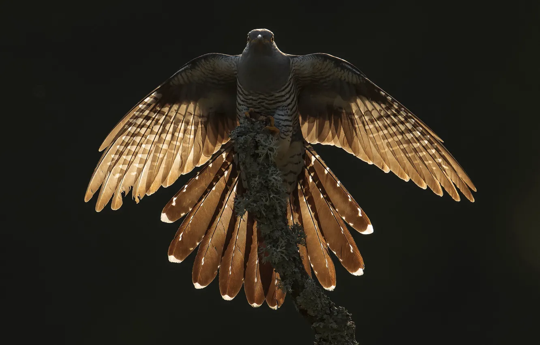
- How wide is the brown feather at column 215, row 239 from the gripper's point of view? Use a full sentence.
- From the image, the width of the brown feather at column 215, row 239 is estimated at 2.4 cm.
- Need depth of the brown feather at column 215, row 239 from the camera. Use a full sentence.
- From the lens, the brown feather at column 215, row 239 is about 90.2 cm away.
